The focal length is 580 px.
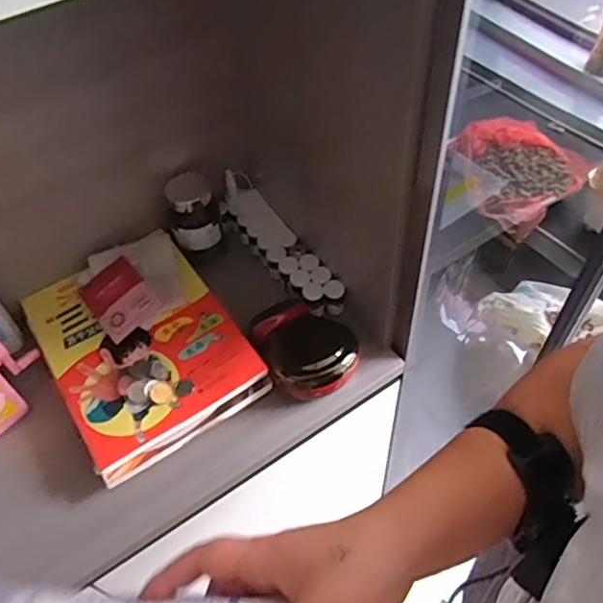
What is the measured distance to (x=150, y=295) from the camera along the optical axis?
58.5 cm

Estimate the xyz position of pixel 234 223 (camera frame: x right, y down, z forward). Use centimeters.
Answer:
(-7.7, -9.0, 67.6)

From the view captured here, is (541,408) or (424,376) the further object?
(424,376)

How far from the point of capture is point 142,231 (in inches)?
25.43

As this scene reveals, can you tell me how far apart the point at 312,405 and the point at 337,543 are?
0.26 m

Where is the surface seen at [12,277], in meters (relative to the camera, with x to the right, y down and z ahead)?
(-0.299, -0.024, 0.608)

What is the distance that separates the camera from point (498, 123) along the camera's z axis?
158.3 cm

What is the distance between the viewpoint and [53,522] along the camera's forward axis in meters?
0.51

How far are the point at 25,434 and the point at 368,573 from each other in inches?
15.45

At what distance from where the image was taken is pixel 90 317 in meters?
0.60

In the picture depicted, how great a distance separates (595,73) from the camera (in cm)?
203.5

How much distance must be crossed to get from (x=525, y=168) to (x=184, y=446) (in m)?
1.36

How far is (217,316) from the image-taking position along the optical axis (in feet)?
1.91

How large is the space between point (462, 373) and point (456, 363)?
38 millimetres

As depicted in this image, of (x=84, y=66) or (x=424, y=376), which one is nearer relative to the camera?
(x=84, y=66)

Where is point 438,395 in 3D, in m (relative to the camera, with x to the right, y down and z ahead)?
(0.411, 0.281, 1.743)

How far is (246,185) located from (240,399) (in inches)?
10.16

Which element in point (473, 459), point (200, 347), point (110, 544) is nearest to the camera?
point (473, 459)

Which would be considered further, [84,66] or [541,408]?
[84,66]

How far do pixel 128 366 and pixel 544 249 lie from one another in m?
1.24

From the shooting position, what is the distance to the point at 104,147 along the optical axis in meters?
0.59

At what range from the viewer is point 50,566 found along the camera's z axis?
1.595 feet

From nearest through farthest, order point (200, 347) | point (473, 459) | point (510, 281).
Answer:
point (473, 459), point (200, 347), point (510, 281)
